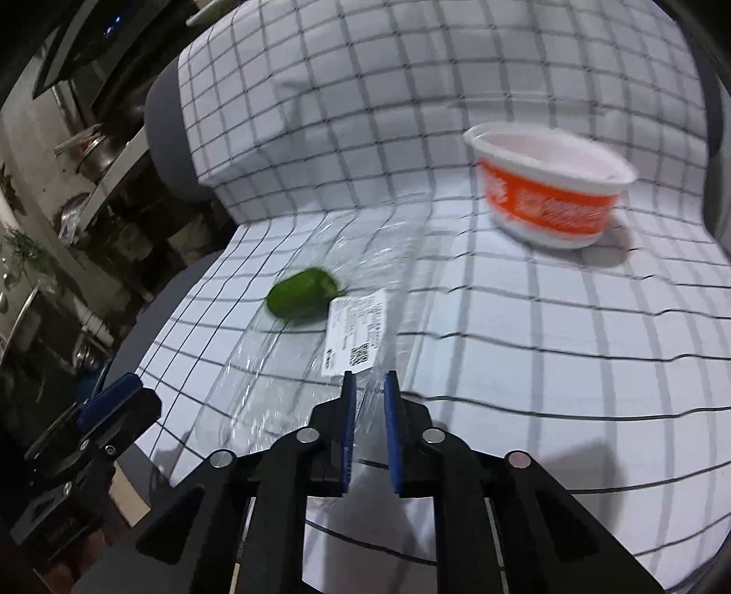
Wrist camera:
<question>Can you tell how far pixel (443,423) is from the camera (millimetres)?</question>
<answer>Approximately 126 millimeters.</answer>
<question>Can you tell how far pixel (532,120) is from the camera (millimetres)?</question>
<answer>Approximately 201 millimeters.</answer>
<question>Can you tell how far pixel (368,508) is from the camera (millimetres)?</question>
<answer>Approximately 106 millimeters.</answer>
